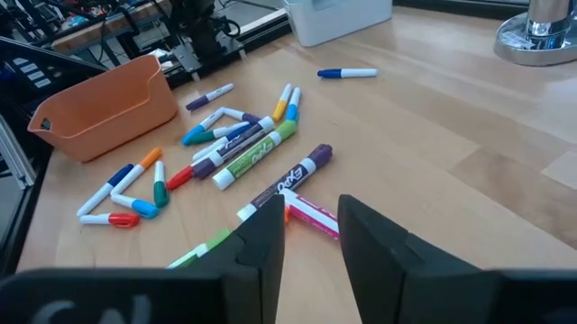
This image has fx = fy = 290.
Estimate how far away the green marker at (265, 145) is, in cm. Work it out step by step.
True size ≈ 12.2 cm
Opposite edges: (217, 184), (295, 122)
Size in the image = sqrt((295 - 217)^2 + (184 - 122)^2) = 100 px
Distance from the camera = focal length * true size / size in the image = 290 * 12.2 / 100 = 35.4 cm
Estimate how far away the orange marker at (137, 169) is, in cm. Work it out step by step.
True size ≈ 8.7 cm
Opposite edges: (111, 195), (160, 148)
Size in the image = sqrt((160 - 111)^2 + (195 - 148)^2) = 68 px
Distance from the camera = focal length * true size / size in the image = 290 * 8.7 / 68 = 37.1 cm
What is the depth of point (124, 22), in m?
1.618
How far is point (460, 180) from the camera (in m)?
0.253
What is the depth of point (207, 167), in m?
0.348
